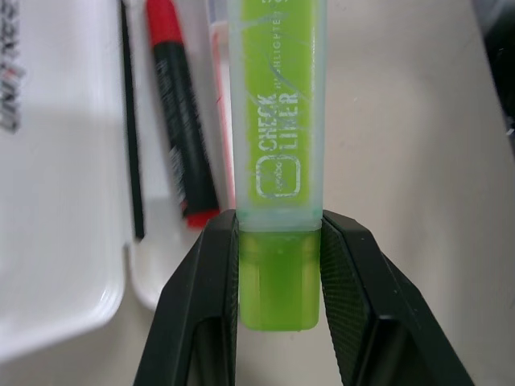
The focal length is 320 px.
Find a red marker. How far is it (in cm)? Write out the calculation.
Pixel: (188, 156)
Endpoints: (164, 115), (197, 109)
Apparent size = √((197 − 164)² + (115 − 109)²) = 34 px
Actual size ≈ 1.7 cm
Depth = focal length × actual size / apparent size = 320 × 1.7 / 34 = 16.0 cm
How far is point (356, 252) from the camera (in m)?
0.070
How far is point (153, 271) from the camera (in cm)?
16.2
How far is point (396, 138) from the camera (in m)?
0.166
